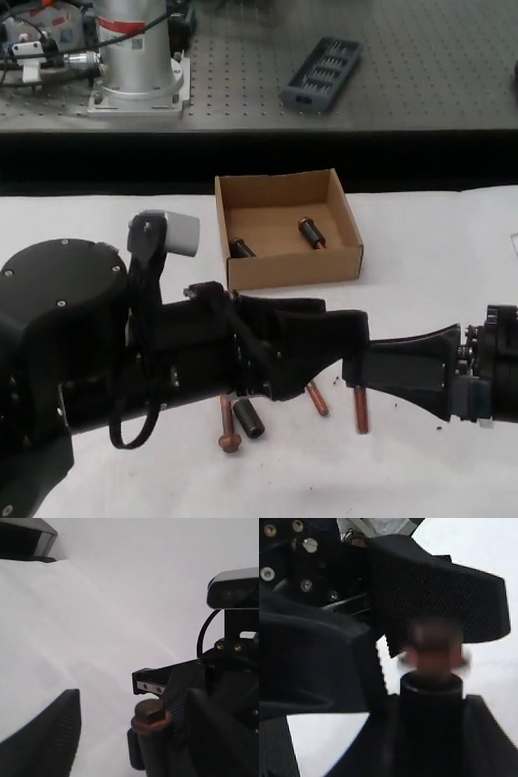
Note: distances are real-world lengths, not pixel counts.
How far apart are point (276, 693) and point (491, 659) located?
0.957 ft

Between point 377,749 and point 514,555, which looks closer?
point 377,749

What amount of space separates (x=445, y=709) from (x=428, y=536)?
61.3 cm

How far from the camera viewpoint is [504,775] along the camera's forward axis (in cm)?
7.9

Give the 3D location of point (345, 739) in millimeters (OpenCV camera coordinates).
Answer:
(-48, 103, 482)

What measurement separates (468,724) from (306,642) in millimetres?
49

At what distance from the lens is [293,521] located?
0.187 meters

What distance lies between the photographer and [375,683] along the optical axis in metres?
0.113

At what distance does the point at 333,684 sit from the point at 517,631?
0.304 metres

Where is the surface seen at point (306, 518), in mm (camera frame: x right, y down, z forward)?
(-269, -429, 1367)

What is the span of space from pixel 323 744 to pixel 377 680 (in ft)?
1.367

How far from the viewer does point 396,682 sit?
0.477 metres

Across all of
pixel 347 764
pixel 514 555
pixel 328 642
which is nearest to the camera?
pixel 347 764

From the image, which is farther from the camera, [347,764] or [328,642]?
[328,642]

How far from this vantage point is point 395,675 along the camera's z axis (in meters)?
0.488

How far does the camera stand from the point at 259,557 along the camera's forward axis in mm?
176

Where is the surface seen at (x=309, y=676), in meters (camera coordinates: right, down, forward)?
(-0.022, 0.008, 0.120)

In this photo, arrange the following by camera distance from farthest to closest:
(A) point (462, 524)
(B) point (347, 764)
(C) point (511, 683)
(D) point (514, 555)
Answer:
(A) point (462, 524), (D) point (514, 555), (C) point (511, 683), (B) point (347, 764)

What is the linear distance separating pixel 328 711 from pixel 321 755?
0.398m

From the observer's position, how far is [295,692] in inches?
4.95

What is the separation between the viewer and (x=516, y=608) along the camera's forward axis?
407mm

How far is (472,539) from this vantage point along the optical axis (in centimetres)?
56.5

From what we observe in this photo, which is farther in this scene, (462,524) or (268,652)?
(462,524)
